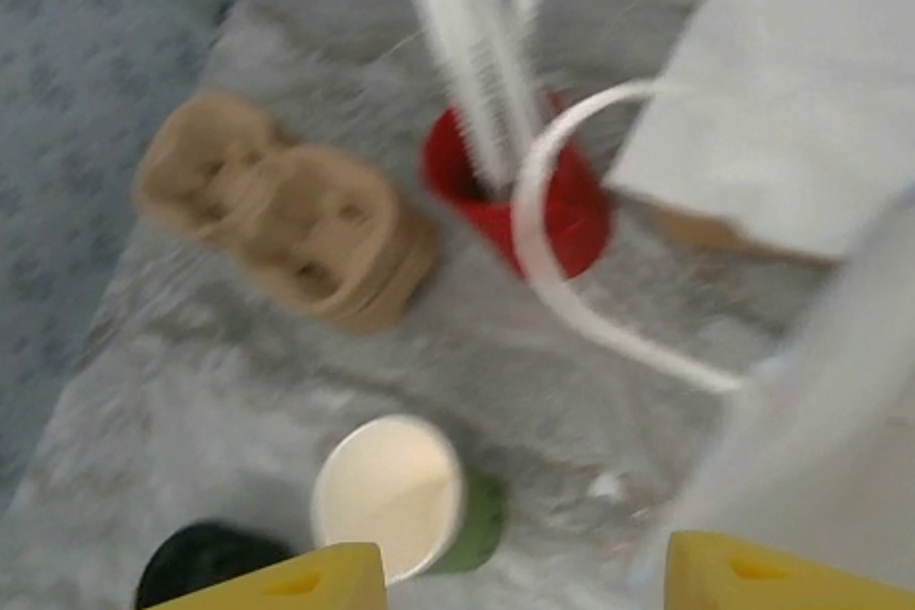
> Moving rightward in the image from the red cup at (577, 216), is the gripper heading toward or away from the green paper cup at (395, 487)?
A) away from
B) toward
A)
> Numbering them 1 and 2 from the right in this photo, which gets number 1, the red cup at (577, 216) or the green paper cup at (395, 487)?
A) the red cup
B) the green paper cup
A)
> Cropping slivers off the image's upper edge, which object is lost sooner, the red cup at (577, 216) or the green paper cup at (395, 487)?
A) the green paper cup
B) the red cup
B)
> If a horizontal line sweeps down the photo from its top edge, which would it touch first, the red cup at (577, 216) or the green paper cup at (395, 487)?
A) the red cup
B) the green paper cup
A)
